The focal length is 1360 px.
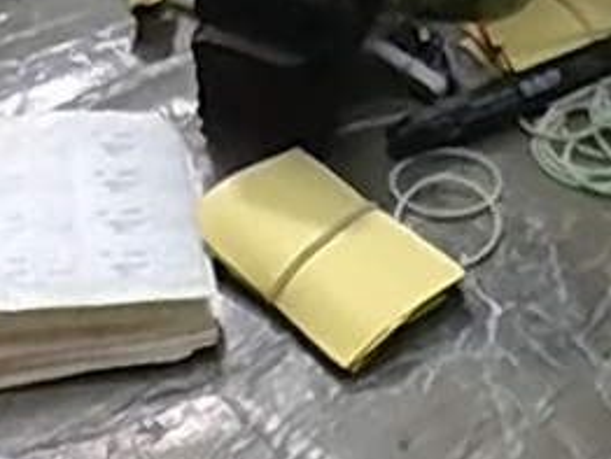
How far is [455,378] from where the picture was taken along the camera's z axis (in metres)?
0.48

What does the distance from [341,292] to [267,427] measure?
0.06 m

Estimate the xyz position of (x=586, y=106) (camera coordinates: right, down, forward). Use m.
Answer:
(0.116, -0.051, 0.563)

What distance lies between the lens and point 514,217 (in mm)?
530

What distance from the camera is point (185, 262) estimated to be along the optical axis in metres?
0.49

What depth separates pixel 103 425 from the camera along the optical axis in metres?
0.47

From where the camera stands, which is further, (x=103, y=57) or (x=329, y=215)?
(x=103, y=57)

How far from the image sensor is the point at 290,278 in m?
0.50

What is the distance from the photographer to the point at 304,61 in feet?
1.71

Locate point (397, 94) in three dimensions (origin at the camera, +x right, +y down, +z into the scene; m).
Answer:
(0.039, -0.057, 0.570)

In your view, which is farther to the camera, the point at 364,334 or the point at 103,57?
the point at 103,57

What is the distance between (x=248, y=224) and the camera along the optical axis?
0.51 m

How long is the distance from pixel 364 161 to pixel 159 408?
14.1cm

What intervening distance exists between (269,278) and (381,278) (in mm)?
41

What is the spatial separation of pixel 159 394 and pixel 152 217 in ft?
0.21

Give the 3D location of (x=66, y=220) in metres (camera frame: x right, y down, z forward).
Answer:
(-0.086, -0.003, 0.484)

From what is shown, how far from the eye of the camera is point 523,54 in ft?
1.91

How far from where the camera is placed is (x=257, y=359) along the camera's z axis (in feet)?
1.59

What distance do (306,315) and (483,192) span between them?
0.10 m

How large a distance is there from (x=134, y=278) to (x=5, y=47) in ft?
0.60
